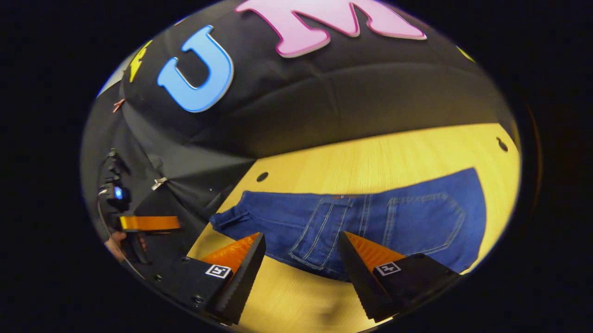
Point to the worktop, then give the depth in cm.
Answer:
[370, 157], 33.8 cm

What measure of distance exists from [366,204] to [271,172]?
1.232 feet

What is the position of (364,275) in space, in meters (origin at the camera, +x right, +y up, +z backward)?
(0.042, -0.075, -0.063)

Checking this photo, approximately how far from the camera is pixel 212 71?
25.5cm

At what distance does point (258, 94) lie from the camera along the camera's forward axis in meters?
0.325

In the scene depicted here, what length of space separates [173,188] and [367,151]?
821 millimetres

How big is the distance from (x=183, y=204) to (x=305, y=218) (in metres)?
0.664

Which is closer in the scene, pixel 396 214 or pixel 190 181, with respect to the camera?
pixel 396 214

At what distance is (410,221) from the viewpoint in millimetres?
153

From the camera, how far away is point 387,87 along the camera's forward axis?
22.8 centimetres

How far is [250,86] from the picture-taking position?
0.305m

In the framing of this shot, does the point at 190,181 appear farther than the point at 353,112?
Yes

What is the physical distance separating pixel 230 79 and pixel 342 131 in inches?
13.60

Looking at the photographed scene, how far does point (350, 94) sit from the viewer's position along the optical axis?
277 millimetres

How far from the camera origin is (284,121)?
39.6 cm

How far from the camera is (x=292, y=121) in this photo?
0.392 metres

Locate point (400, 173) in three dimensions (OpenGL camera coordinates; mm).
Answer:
(212, -8, -256)

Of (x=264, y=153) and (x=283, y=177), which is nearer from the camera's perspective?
(x=283, y=177)
